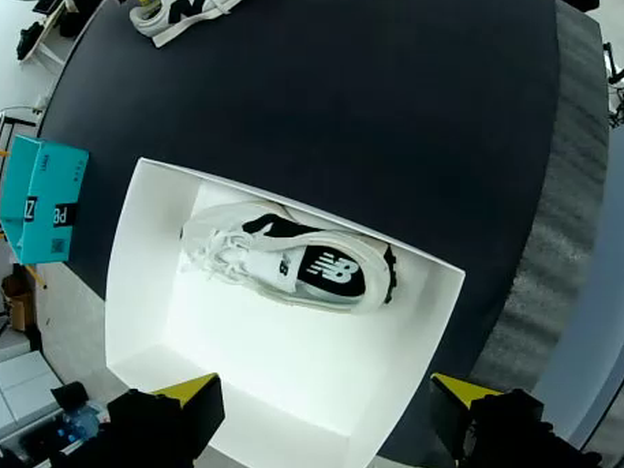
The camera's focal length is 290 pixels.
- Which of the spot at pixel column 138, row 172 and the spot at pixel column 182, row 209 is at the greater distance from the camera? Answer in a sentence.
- The spot at pixel column 182, row 209 is the more distant one.
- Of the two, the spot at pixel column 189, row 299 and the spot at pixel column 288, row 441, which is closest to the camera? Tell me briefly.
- The spot at pixel column 288, row 441, it seems.
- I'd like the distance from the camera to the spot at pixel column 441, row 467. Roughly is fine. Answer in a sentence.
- That's 32 centimeters.
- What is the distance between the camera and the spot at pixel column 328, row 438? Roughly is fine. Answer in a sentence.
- That's 35 centimeters.
